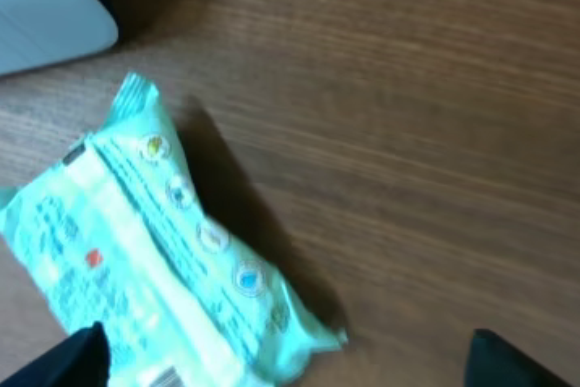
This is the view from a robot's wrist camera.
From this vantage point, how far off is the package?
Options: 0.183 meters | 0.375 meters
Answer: 0.183 meters
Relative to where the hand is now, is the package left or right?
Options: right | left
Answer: left
